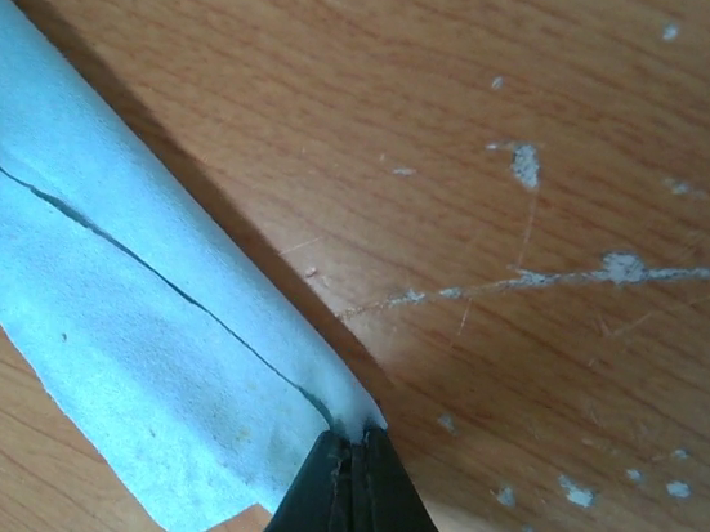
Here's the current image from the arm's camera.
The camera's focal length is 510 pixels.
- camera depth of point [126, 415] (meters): 0.104
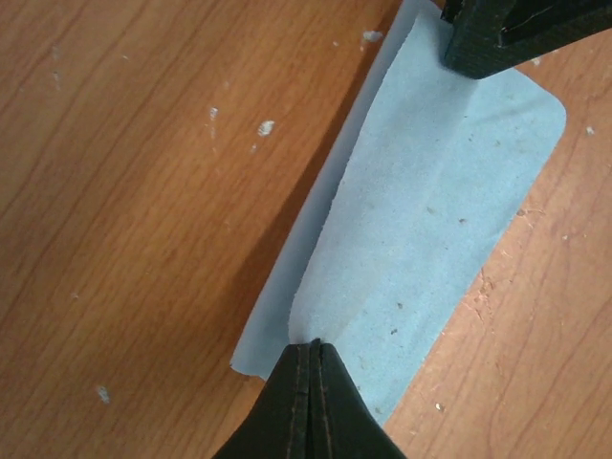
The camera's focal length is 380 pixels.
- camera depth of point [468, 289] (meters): 0.129
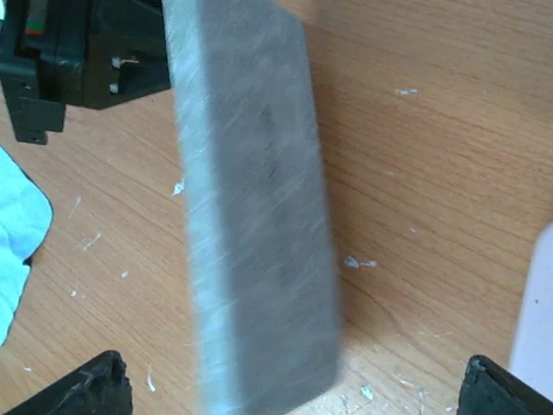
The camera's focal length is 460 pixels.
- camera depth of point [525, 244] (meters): 0.174
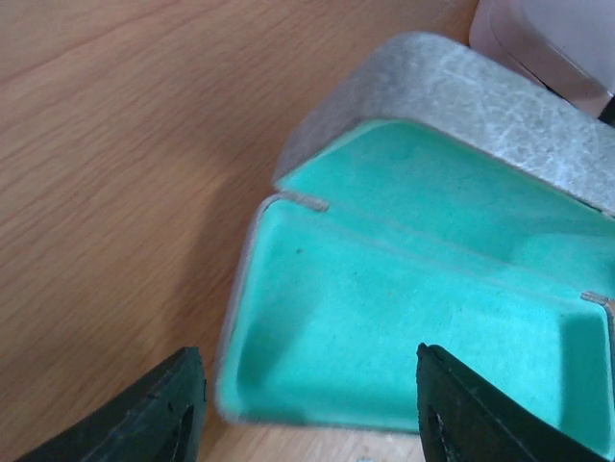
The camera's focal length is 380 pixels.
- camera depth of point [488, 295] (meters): 0.146
